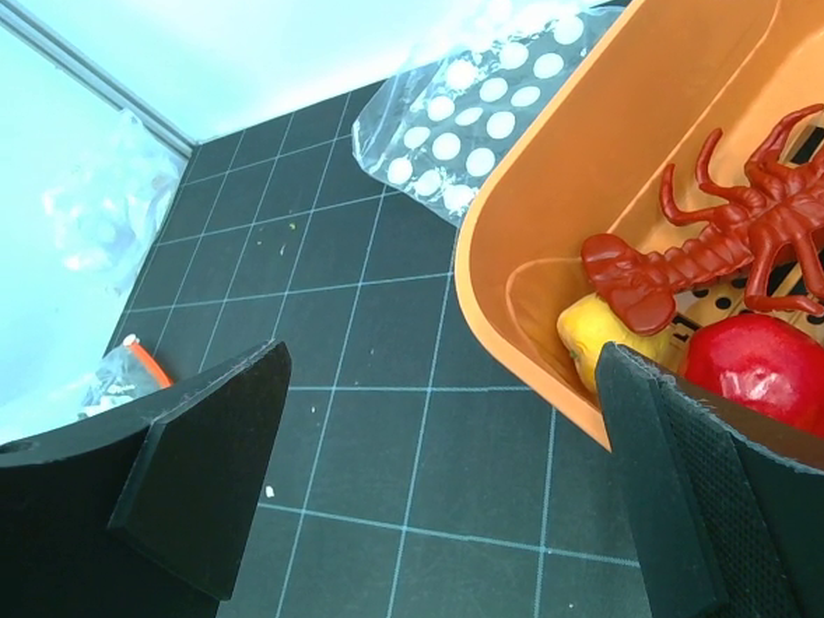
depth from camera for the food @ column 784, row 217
~30.0 cm.
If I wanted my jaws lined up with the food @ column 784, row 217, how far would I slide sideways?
18.7 cm right.
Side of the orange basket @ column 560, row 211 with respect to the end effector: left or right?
Right.
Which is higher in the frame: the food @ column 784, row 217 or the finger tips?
The food @ column 784, row 217.
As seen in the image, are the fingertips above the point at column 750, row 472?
Yes.
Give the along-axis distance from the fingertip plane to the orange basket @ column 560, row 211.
~16.3 cm.
